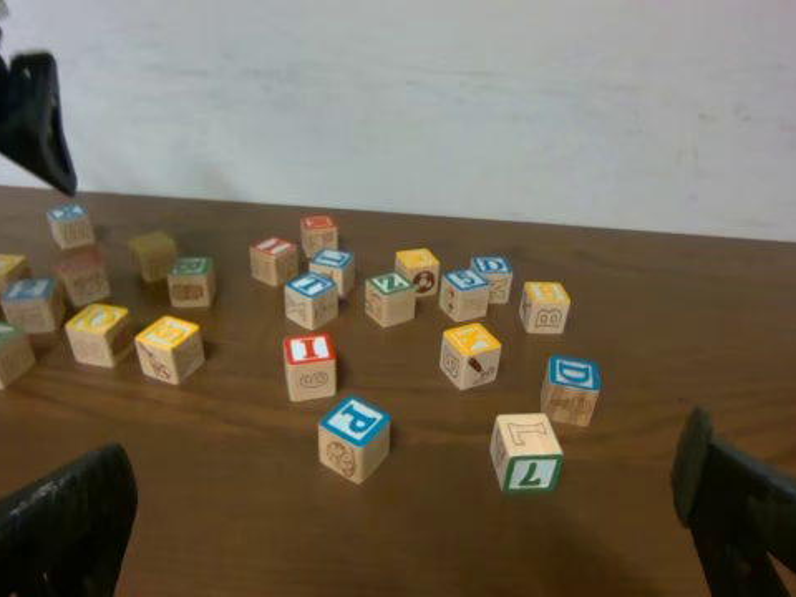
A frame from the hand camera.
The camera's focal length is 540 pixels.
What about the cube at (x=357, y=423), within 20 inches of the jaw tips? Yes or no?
Yes.
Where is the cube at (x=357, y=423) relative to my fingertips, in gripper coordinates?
1.0 inches to the left; 4.5 inches down; 6.5 inches forward.
